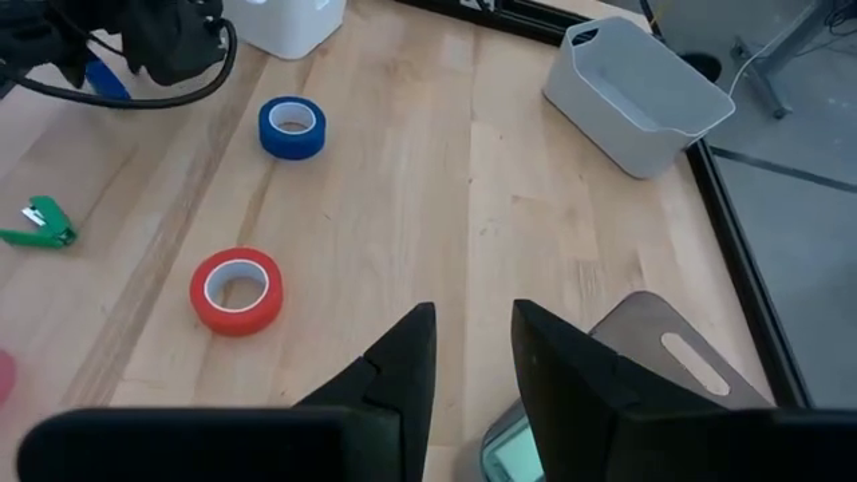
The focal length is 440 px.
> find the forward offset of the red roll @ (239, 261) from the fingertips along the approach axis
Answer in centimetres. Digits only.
19.7
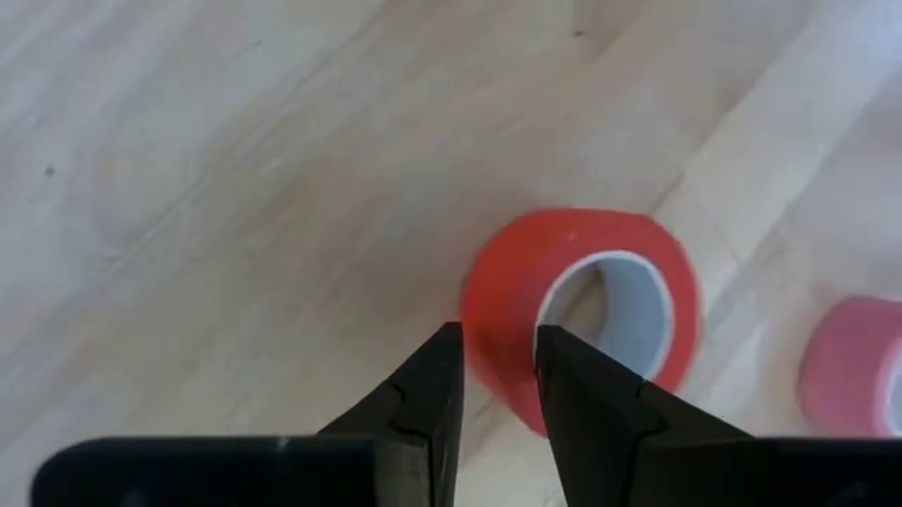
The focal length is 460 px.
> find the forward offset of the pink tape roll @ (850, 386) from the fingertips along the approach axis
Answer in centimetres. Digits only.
5.0
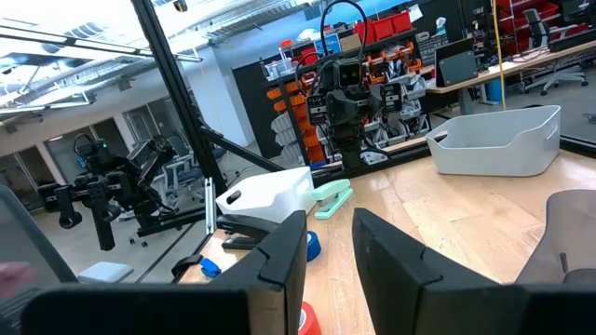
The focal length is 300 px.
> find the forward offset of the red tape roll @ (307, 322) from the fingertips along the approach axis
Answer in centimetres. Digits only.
14.2
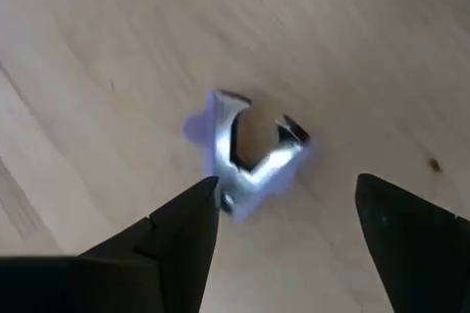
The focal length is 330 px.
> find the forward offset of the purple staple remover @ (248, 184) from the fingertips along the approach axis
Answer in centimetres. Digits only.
2.2
